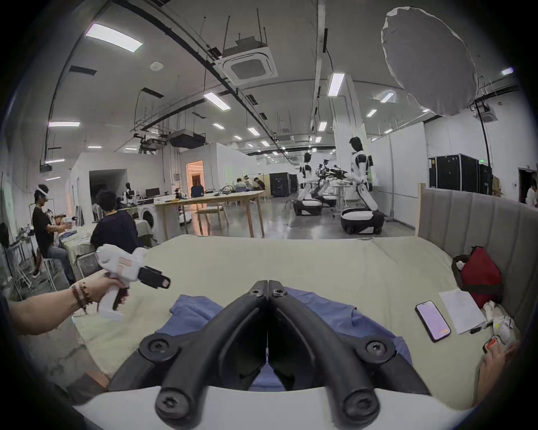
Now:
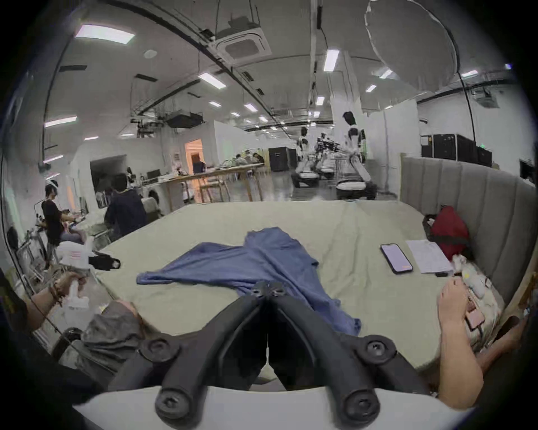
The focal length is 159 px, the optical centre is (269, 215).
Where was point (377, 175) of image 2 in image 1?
[382, 201]
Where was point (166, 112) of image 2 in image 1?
[169, 130]
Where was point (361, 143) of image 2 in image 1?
[368, 170]
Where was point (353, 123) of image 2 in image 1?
[360, 149]
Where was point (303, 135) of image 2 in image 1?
[307, 161]
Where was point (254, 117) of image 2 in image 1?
[256, 141]
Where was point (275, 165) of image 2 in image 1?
[276, 191]
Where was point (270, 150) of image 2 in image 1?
[271, 175]
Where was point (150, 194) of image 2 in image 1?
[144, 215]
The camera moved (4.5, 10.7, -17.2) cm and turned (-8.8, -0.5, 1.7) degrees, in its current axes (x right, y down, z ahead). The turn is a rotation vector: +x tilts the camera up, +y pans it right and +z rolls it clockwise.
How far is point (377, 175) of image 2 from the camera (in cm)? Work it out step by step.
Match in image 1: (382, 201)
Lens distortion: too large to triangulate
Depth: about 305.1 cm
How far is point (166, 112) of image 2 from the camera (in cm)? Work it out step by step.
Match in image 1: (169, 130)
Lens distortion: too large to triangulate
Depth: about 556.8 cm
